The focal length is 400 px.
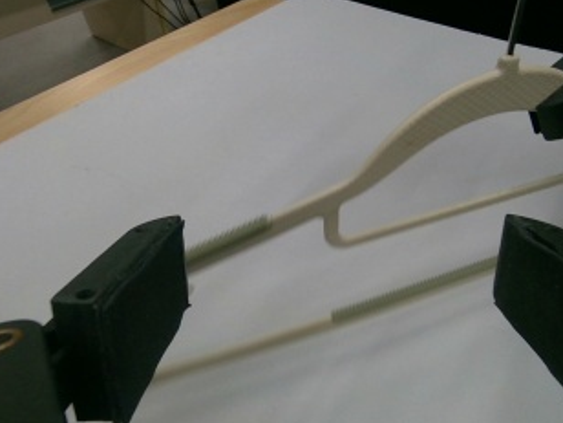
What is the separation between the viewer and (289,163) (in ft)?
1.105

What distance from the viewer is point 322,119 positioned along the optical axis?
1.235 feet

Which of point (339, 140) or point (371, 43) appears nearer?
point (339, 140)

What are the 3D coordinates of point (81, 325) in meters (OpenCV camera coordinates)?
(-0.032, 0.018, 0.064)

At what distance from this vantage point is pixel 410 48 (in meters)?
0.464

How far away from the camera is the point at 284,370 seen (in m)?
0.220

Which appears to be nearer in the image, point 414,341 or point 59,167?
point 414,341

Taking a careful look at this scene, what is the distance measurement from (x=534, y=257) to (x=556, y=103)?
116 mm

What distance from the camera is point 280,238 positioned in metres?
0.282

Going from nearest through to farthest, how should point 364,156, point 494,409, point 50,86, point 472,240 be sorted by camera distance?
point 494,409
point 472,240
point 364,156
point 50,86

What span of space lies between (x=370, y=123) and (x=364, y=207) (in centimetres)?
10.9

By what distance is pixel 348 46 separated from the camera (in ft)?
1.551

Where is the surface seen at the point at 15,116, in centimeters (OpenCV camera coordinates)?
(-28.8, -10.3, 44.1)

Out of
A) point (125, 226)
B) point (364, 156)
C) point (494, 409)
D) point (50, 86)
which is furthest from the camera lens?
point (50, 86)

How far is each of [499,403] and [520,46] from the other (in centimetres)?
42.9

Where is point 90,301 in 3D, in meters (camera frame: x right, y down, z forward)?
(-0.030, 0.014, 0.064)

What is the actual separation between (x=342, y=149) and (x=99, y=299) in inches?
11.85

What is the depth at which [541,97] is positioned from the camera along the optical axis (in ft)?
0.538

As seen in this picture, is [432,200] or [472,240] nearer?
[472,240]

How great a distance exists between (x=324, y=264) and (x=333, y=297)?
0.084ft

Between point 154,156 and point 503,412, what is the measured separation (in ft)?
1.025

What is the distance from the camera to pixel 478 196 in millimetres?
299

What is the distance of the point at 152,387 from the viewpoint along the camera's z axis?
0.715ft
